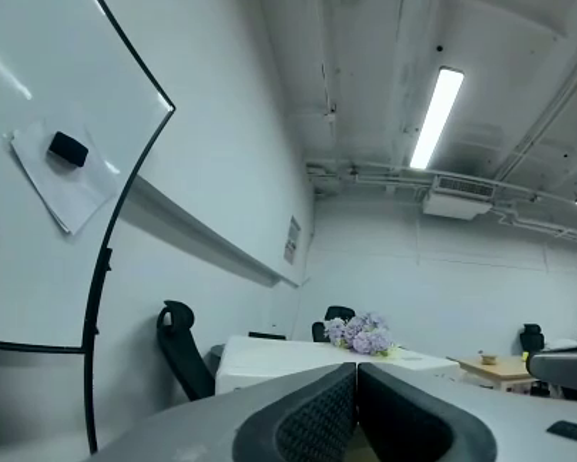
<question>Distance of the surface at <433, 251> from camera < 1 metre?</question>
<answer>No.</answer>
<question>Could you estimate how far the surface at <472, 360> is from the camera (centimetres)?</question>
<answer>127.9 centimetres.</answer>
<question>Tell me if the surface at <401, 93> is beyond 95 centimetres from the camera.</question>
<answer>Yes.</answer>
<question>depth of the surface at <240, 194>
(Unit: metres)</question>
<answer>1.606 metres.</answer>
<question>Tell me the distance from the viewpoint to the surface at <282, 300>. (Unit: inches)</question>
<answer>104.8 inches.</answer>
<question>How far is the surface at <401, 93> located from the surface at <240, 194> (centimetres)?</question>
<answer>182.8 centimetres.</answer>
